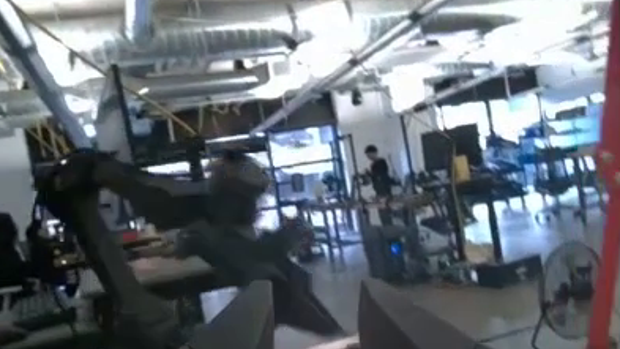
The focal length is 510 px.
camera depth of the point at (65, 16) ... 4.41 m
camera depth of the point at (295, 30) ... 5.00 m
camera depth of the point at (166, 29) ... 4.62 m
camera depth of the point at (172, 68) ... 5.39 m
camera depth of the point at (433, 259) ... 5.14 m
